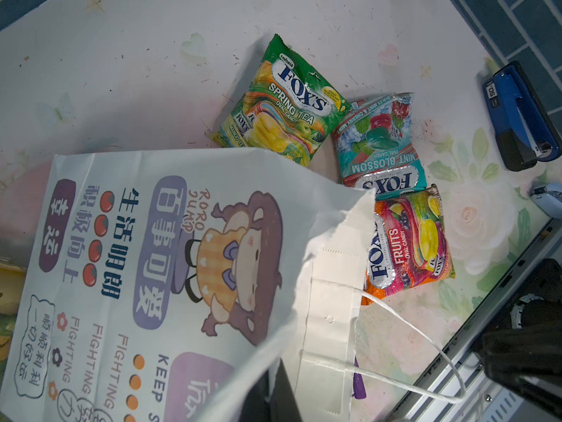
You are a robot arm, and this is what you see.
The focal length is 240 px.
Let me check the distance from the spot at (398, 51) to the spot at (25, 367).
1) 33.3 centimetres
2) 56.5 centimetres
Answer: 2
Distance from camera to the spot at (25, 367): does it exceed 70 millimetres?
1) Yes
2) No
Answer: 1
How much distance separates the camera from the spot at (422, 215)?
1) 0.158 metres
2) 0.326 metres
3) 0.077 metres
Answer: 2
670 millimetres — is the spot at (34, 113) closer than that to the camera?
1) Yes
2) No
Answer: 1
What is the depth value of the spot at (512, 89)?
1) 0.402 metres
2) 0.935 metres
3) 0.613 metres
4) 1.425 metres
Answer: 1
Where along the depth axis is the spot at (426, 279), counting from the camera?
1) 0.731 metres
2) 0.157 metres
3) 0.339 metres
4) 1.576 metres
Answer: 3
